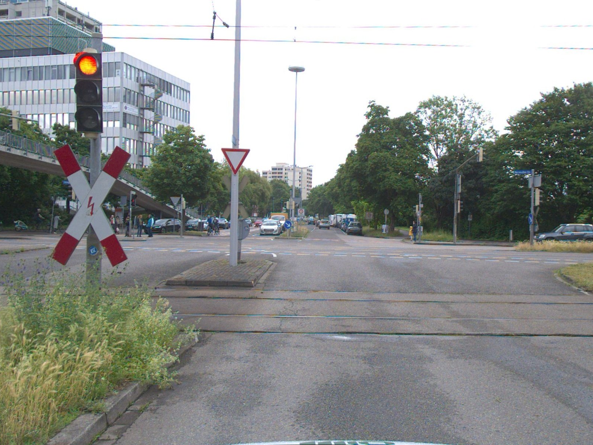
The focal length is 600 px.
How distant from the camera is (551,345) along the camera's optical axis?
7.44 m

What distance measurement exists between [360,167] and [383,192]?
220 inches

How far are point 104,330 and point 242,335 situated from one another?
3.13m

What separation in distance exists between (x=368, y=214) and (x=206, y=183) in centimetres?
3016

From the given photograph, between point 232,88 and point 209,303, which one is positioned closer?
point 209,303

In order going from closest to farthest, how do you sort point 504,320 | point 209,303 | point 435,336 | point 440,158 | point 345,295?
point 435,336, point 504,320, point 209,303, point 345,295, point 440,158

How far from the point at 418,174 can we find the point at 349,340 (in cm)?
5930

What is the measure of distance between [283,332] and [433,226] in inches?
2543

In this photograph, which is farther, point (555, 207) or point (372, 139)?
point (372, 139)

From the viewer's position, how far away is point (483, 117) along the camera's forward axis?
218ft

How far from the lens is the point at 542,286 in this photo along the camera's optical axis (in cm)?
1434

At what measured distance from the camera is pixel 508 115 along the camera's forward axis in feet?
192

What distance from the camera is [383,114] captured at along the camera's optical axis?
219ft

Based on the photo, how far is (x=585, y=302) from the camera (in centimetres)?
1193

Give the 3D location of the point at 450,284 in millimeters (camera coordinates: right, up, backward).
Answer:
(3707, -1416, -14338)

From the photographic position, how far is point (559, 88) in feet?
175

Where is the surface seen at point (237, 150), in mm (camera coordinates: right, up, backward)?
(-1694, 1975, -17322)

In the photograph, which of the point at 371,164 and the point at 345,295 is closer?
the point at 345,295

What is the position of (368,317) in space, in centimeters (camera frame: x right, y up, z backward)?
(115, -146, -963)

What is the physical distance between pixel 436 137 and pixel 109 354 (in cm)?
6677

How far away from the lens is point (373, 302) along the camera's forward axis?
37.7 ft

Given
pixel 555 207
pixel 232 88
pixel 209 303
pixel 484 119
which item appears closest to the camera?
pixel 209 303

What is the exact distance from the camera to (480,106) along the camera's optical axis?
66.2 metres
